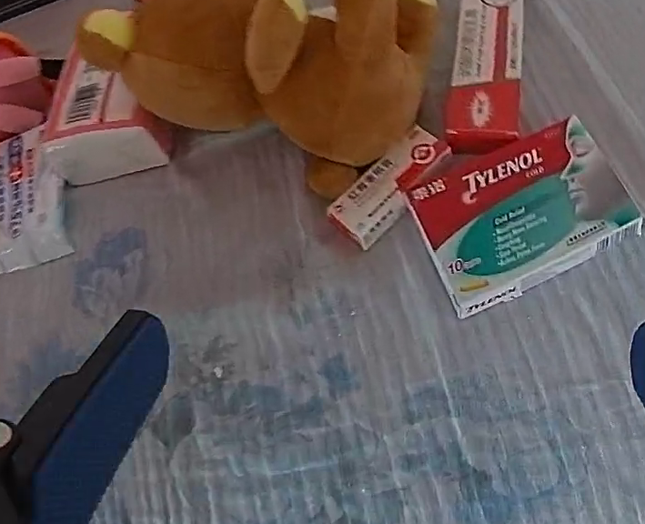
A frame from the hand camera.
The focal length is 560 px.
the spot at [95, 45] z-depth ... 27.5 cm
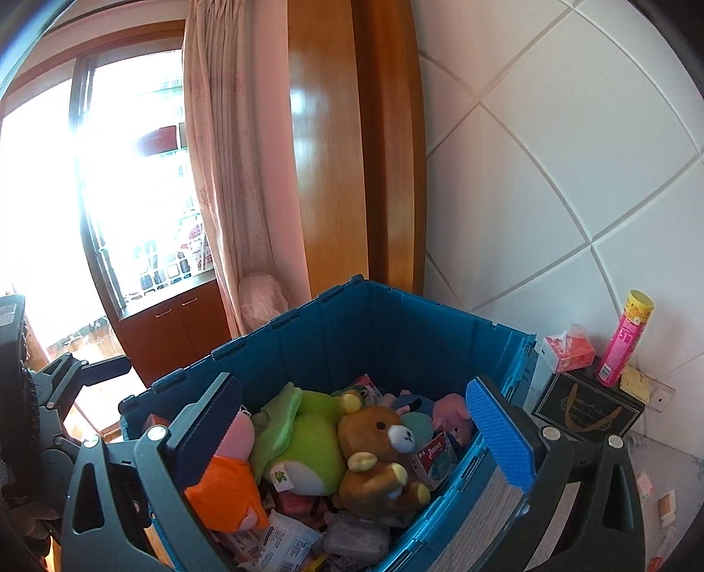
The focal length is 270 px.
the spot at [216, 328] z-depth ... 144.5 cm
